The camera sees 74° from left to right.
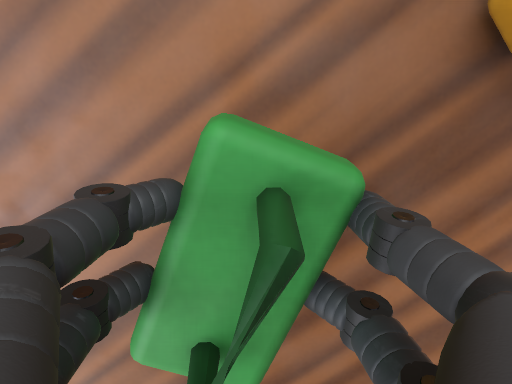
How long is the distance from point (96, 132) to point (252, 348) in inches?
5.78

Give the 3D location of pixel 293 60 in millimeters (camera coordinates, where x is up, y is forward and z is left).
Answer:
(72, 187, -21)

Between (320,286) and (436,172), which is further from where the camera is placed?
(436,172)

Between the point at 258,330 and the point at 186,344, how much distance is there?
1.15 inches

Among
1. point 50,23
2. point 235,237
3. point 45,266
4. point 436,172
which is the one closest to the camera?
point 45,266

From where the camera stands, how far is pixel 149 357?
137 millimetres

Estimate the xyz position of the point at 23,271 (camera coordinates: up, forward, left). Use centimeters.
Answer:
(-1.5, 6.5, 4.4)

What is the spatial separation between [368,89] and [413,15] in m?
0.042

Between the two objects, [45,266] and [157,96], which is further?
[157,96]

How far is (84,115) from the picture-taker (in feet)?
0.639

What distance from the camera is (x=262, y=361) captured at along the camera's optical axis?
0.140 metres

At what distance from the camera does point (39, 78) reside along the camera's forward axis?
187mm

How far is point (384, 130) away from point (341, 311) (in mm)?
120

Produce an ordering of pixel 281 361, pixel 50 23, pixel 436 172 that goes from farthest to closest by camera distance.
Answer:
pixel 281 361
pixel 436 172
pixel 50 23

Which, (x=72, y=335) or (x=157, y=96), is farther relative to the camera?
(x=157, y=96)

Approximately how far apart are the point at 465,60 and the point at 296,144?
13.9cm

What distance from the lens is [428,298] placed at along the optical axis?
3.40 inches

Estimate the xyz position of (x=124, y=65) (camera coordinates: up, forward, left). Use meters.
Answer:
(0.069, 0.186, 0.072)

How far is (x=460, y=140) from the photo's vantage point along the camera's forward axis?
0.205 metres

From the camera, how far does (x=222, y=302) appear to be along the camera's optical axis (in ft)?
0.420

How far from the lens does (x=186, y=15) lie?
178 millimetres

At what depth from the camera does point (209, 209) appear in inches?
4.48

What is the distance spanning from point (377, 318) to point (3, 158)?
21.9 cm
